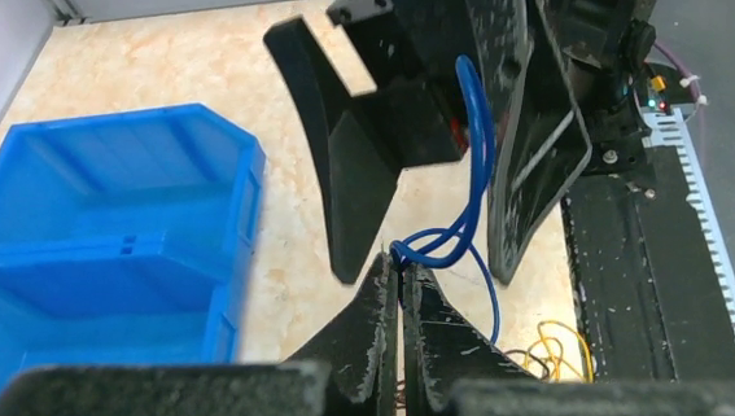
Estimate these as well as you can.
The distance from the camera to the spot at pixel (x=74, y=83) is 780 mm.
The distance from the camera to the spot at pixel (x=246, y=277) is 557 mm.
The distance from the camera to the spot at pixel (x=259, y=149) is 589 mm.
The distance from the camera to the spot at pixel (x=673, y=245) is 480 mm.
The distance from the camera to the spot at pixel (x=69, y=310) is 553 mm.
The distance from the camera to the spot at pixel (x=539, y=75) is 218 mm.
